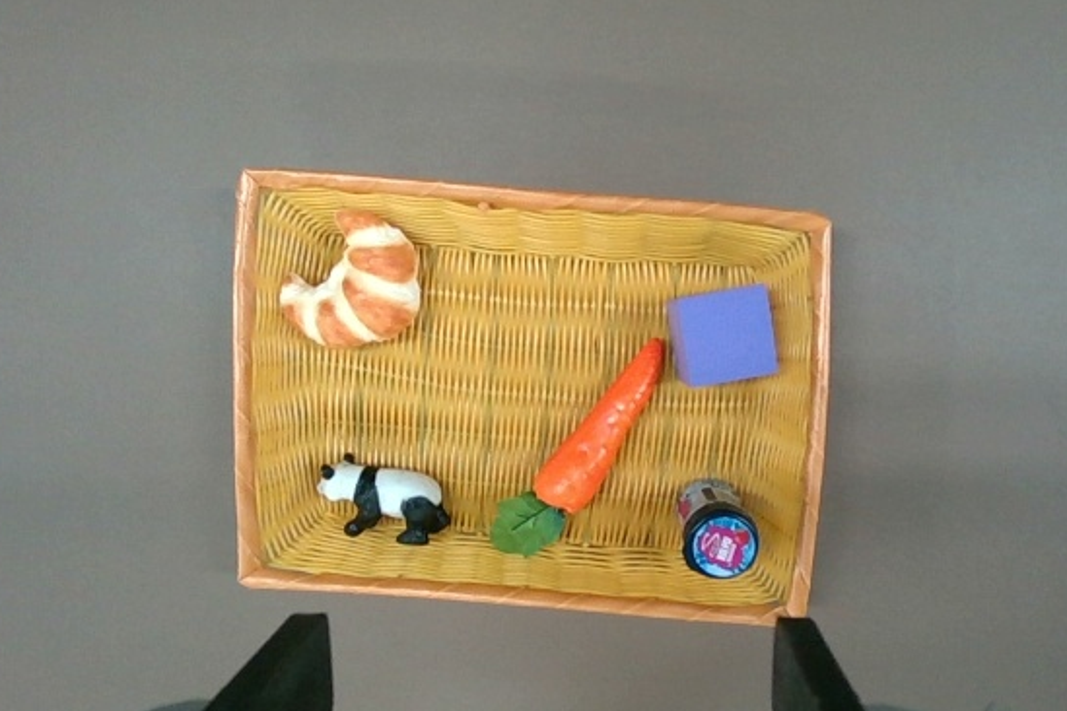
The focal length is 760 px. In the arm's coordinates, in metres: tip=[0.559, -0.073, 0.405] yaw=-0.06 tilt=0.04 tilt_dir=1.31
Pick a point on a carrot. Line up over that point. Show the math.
Carrot: pixel (568, 480)
Going straight down, the gripper lands at: (581, 438)
Gap right in the image ≈ -0.010 m
Gap up in the image ≈ -0.029 m
Image right, in the arm's axes = (cos(yaw), sin(yaw)) = (cos(-0.06), sin(-0.06)) = (0.998, -0.060)
Image up, in the arm's axes = (-sin(yaw), cos(yaw)) = (0.060, 0.998)
Move = gap right * image right + gap up * image up = -0.010 * (0.998, -0.060) + (-0.029) * (0.060, 0.998) = (-0.012, -0.028) m
Goal = tip + move = (0.559, -0.073) + (-0.012, -0.028) = (0.547, -0.101) m
Length of the move = sqrt((-0.012)^2 + (-0.028)^2) = 0.030 m
Lined up before the move (within 0.02 m)? 0.030 >= 0.02, so no
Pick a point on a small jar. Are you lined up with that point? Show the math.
Small jar: pixel (720, 533)
Going straight down, the gripper lands at: (581, 438)
Gap right in the image ≈ 0.089 m
Gap up in the image ≈ -0.057 m
Image right, in the arm's axes = (cos(yaw), sin(yaw)) = (cos(-0.06), sin(-0.06)) = (0.998, -0.060)
Image up, in the arm's axes = (-sin(yaw), cos(yaw)) = (0.060, 0.998)
Move = gap right * image right + gap up * image up = 0.089 * (0.998, -0.060) + (-0.057) * (0.060, 0.998) = (0.085, -0.062) m
Goal = tip + move = (0.559, -0.073) + (0.085, -0.062) = (0.644, -0.135) m
Length of the move = sqrt(0.085^2 + (-0.062)^2) = 0.105 m
Lined up (within 0.02 m)? 0.105 >= 0.02, so no
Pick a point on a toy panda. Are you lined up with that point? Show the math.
Toy panda: pixel (401, 494)
Going straight down, the gripper lands at: (581, 438)
Gap right in the image ≈ -0.130 m
Gap up in the image ≈ -0.038 m
Image right, in the arm's axes = (cos(yaw), sin(yaw)) = (cos(-0.06), sin(-0.06)) = (0.998, -0.060)
Image up, in the arm's axes = (-sin(yaw), cos(yaw)) = (0.060, 0.998)
Move = gap right * image right + gap up * image up = -0.130 * (0.998, -0.060) + (-0.038) * (0.060, 0.998) = (-0.132, -0.030) m
Goal = tip + move = (0.559, -0.073) + (-0.132, -0.030) = (0.427, -0.103) m
Length of the move = sqrt((-0.132)^2 + (-0.030)^2) = 0.135 m
Lined up (within 0.02 m)? 0.135 >= 0.02, so no
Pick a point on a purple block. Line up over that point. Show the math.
Purple block: pixel (720, 329)
Going straight down, the gripper lands at: (581, 438)
Gap right in the image ≈ 0.093 m
Gap up in the image ≈ 0.076 m
Image right, in the arm's axes = (cos(yaw), sin(yaw)) = (cos(-0.06), sin(-0.06)) = (0.998, -0.060)
Image up, in the arm's axes = (-sin(yaw), cos(yaw)) = (0.060, 0.998)
Move = gap right * image right + gap up * image up = 0.093 * (0.998, -0.060) + 0.076 * (0.060, 0.998) = (0.097, 0.070) m
Goal = tip + move = (0.559, -0.073) + (0.097, 0.070) = (0.656, -0.003) m
Length of the move = sqrt(0.097^2 + 0.070^2) = 0.120 m
Lined up before the move (within 0.02 m)? 0.120 >= 0.02, so no
